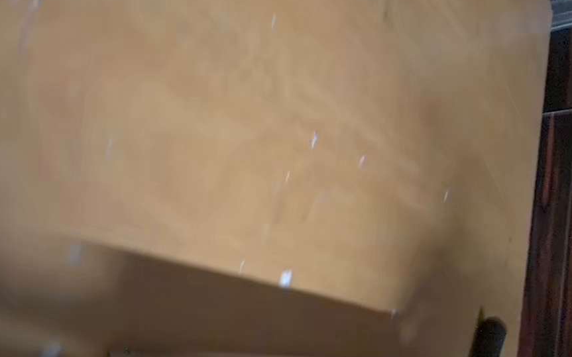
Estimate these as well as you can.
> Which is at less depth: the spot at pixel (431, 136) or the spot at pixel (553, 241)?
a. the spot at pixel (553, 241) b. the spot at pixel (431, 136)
b.
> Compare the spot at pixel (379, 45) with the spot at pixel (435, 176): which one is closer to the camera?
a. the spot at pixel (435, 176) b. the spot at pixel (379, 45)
b.
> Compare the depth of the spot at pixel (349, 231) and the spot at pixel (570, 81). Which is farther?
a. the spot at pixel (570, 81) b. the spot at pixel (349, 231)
a.
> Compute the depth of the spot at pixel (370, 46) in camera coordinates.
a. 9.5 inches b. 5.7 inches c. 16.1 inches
a.
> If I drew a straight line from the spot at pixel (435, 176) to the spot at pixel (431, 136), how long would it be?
1.0 inches.
